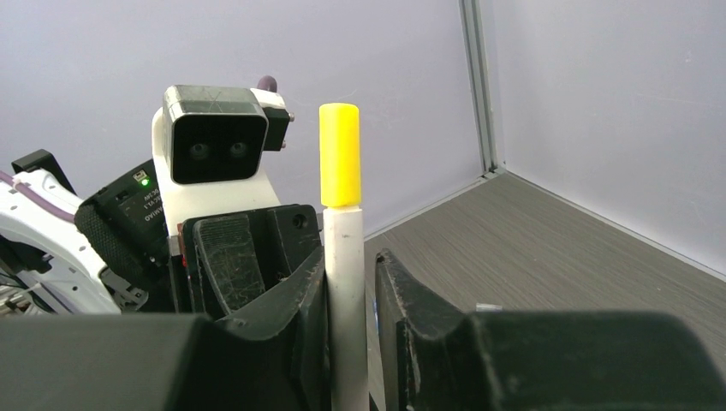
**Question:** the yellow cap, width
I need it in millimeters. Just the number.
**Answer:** 12

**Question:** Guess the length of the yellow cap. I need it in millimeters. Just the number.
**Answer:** 30

